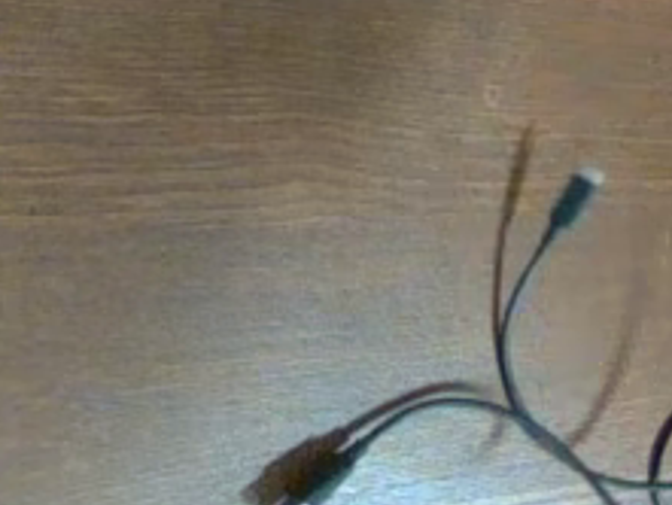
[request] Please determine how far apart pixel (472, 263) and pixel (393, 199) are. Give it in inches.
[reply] The real-world distance between pixel (472, 263) and pixel (393, 199) is approximately 2.1 inches.
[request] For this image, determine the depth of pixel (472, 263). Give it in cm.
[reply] The estimated depth of pixel (472, 263) from the camera is 45.6 centimeters.
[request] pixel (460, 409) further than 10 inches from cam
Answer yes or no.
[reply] yes
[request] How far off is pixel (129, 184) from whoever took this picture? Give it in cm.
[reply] Looking through the camera, pixel (129, 184) is about 36.2 centimeters away.
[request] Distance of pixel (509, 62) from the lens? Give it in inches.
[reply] From the viewpoint of this photo, pixel (509, 62) is 18.0 inches away.
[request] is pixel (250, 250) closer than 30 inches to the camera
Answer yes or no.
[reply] yes
